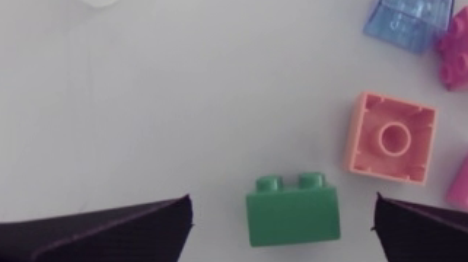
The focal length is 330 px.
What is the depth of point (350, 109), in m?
0.143
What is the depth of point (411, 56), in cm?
14.5
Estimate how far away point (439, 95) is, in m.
0.143
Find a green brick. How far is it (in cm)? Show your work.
Pixel: (295, 210)
Opposite edges: (247, 213), (337, 205)
Size in the image = sqrt((337 - 247)^2 + (213 - 205)^2) = 90 px
Physical size: about 2.9 cm
Depth = focal length * physical size / size in the image = 330 * 2.9 / 90 = 10.6 cm
